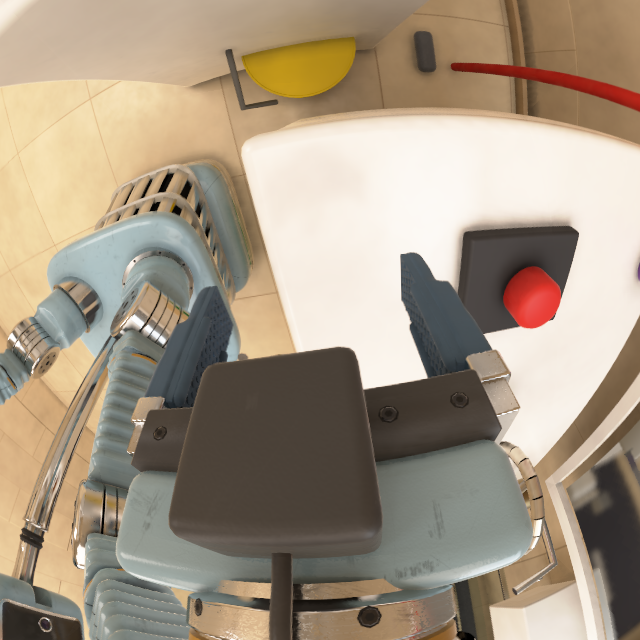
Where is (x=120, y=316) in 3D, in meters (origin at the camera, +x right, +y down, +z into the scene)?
(-0.317, -0.006, 0.410)

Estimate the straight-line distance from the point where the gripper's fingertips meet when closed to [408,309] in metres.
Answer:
0.051

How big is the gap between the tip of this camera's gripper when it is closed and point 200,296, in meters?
0.057

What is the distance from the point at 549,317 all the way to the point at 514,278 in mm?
51

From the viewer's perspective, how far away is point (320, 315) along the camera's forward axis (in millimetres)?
278

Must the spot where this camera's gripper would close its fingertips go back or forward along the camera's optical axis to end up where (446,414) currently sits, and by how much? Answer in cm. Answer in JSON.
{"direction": "back", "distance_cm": 9.4}

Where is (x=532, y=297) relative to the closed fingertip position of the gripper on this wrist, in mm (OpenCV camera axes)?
(180, -3, 49)

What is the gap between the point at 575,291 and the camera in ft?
0.878

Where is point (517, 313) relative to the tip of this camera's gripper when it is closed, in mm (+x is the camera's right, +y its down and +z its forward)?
(174, 10, 64)

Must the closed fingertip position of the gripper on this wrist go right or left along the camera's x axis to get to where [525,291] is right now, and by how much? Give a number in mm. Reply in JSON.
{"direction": "right", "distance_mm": 175}

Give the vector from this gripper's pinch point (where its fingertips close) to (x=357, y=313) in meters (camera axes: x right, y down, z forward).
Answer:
(0.039, 0.009, 0.121)

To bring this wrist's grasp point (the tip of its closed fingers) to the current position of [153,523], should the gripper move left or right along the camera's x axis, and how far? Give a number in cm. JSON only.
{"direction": "left", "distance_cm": 3.3}

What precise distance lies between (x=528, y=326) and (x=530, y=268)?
0.169 ft

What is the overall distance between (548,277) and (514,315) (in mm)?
46

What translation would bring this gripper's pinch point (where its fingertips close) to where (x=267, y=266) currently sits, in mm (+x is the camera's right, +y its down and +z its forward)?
(-202, -195, 1010)

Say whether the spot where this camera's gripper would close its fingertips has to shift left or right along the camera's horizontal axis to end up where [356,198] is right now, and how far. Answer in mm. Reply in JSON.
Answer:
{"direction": "right", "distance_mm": 32}

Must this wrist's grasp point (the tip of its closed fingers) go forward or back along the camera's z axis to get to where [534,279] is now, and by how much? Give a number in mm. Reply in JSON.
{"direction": "forward", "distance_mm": 52}

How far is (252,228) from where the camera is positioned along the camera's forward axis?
3.493 ft

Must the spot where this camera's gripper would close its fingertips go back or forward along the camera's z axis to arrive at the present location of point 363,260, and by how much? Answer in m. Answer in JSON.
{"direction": "forward", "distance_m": 0.086}

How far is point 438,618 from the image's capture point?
0.107 ft
